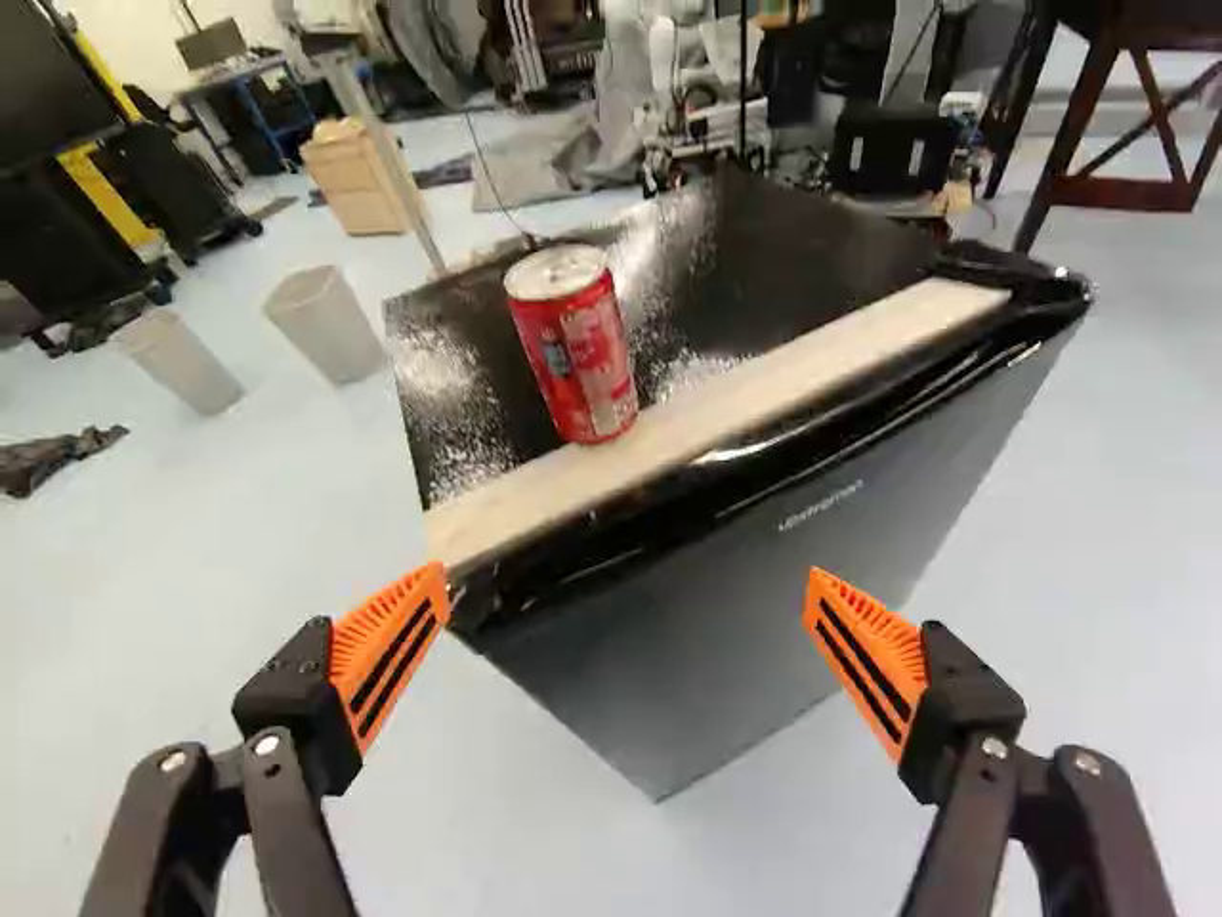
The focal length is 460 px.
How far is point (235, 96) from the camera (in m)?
4.608
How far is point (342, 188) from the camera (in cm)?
286.9
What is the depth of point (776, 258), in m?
0.415
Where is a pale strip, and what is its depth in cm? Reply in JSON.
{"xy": [566, 482], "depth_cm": 28.4}
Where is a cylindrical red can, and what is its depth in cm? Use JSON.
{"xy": [562, 287], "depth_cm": 22.9}
